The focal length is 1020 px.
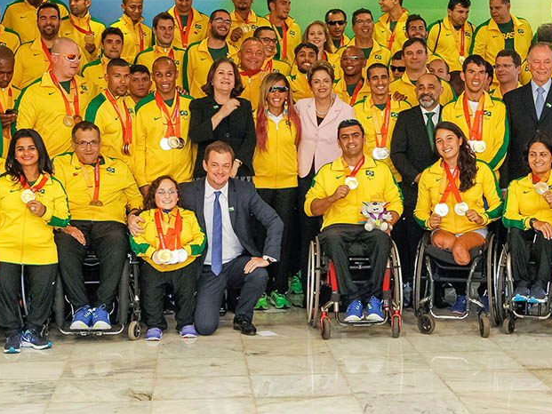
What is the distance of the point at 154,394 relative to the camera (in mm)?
4545

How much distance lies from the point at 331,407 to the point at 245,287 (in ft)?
5.55

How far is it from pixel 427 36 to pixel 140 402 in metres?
4.89

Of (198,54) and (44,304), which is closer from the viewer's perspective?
(44,304)

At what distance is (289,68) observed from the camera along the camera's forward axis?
7594 millimetres

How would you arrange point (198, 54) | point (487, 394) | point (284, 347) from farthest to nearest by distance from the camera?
point (198, 54)
point (284, 347)
point (487, 394)

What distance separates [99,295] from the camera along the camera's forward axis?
5.72 meters

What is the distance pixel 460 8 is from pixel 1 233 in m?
4.35

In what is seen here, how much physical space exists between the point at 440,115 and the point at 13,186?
2726 millimetres

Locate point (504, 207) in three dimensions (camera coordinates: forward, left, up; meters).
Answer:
(6.04, -1.35, 0.00)

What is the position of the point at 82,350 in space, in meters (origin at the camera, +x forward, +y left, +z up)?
(5.48, 1.04, -0.77)

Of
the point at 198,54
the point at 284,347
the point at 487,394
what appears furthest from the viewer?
the point at 198,54

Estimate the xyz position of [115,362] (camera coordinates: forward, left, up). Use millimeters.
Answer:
(5171, 812, -788)

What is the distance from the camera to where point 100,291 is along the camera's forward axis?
572 centimetres

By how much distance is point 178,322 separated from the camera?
5.83m

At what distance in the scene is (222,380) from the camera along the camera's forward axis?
4.80 metres

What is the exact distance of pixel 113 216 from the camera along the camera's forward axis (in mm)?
5946

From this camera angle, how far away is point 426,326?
19.0 feet

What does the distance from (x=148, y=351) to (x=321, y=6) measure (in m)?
5.64

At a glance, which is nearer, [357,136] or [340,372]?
[340,372]

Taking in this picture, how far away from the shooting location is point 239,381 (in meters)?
4.78

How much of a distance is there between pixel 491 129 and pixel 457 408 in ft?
8.36
